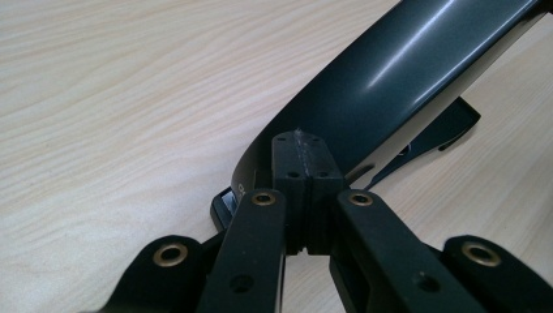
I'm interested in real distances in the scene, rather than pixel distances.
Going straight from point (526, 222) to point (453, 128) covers 3.3 inches.
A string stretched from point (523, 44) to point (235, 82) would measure 13.8 inches.
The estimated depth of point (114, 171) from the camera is 6.9 inches.
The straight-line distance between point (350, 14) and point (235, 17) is 5.0 inches.
